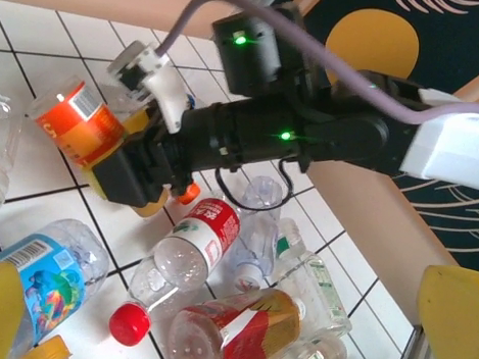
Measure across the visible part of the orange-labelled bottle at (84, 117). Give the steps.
Physical size ≈ 5.3 cm
Endpoints: (55, 143), (101, 102)
Size in pixels = √((101 − 55)² + (143 − 102)²) = 62 px
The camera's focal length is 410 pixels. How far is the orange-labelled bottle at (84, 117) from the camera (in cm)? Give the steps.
Depth = focal length × physical size / size in pixels = 410 × 5.3 / 62 = 35.0 cm
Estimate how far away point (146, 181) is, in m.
0.348
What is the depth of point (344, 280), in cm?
65.7
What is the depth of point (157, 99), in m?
0.333
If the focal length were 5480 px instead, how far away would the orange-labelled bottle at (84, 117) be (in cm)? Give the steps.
Depth = focal length × physical size / size in pixels = 5480 × 5.3 / 62 = 468.5 cm
